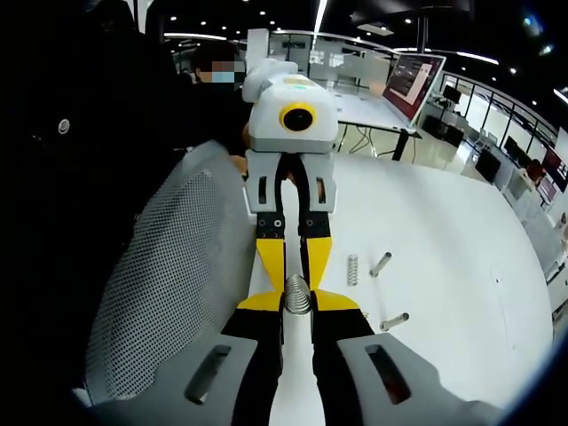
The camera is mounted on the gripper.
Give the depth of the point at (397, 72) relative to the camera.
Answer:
The distance between the lens and the point at (397, 72) is 49.0 cm.
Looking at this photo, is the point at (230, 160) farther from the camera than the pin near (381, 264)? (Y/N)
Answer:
Y
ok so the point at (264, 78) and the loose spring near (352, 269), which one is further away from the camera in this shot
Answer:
As for the point at (264, 78) and the loose spring near (352, 269), the farther away is the loose spring near (352, 269).
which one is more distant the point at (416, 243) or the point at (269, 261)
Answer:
Out of the point at (416, 243) and the point at (269, 261), the one further from the camera is the point at (416, 243).
